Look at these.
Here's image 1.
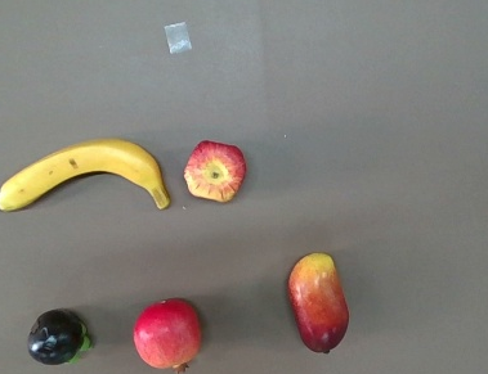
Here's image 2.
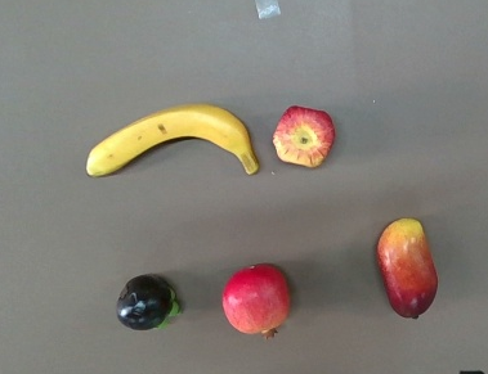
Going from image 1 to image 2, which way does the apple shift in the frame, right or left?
right
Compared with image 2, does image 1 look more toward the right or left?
right
